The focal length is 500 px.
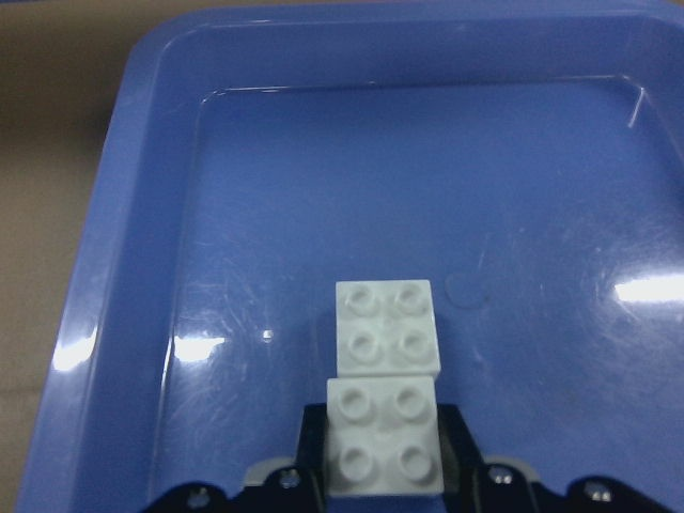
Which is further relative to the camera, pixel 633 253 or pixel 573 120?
pixel 573 120

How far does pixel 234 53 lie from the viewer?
0.230 m

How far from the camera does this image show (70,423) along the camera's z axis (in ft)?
0.440

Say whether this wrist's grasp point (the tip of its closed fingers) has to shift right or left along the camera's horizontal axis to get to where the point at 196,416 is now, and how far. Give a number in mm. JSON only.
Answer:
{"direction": "left", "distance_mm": 60}

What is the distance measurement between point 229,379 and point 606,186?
17.3cm

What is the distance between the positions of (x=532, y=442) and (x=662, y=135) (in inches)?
6.25

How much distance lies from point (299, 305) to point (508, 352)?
0.250 ft

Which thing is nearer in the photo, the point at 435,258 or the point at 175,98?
the point at 435,258

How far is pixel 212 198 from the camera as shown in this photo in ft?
0.689

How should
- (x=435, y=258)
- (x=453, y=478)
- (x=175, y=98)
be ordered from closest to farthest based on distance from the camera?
(x=453, y=478) → (x=435, y=258) → (x=175, y=98)

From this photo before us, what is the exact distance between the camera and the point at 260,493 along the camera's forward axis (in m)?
0.109

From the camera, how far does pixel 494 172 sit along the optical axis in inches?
8.54

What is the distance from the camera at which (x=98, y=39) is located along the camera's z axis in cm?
26.7

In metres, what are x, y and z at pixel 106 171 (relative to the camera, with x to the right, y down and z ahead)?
(-0.087, -0.031, 0.181)

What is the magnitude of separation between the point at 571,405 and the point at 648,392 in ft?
0.090

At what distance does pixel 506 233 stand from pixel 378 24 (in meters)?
0.110

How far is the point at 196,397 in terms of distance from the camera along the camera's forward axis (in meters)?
0.167

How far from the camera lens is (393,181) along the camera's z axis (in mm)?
214

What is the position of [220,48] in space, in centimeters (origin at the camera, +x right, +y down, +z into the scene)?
(-5.7, -9.6, 22.8)

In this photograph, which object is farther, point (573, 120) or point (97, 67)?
point (97, 67)

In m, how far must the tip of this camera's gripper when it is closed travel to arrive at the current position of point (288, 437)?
0.030

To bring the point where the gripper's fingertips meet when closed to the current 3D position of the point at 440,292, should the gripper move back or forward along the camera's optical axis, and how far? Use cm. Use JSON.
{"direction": "forward", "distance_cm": 2.7}

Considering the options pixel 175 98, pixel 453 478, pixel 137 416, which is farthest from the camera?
pixel 175 98

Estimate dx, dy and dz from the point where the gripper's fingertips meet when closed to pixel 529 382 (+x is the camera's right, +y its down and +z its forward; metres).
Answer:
(0.051, -0.015, 0.009)

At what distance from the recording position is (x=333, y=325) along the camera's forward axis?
0.591ft

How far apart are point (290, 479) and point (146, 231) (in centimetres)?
10.9

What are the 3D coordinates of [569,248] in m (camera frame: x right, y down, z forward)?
(0.089, -0.003, 0.197)
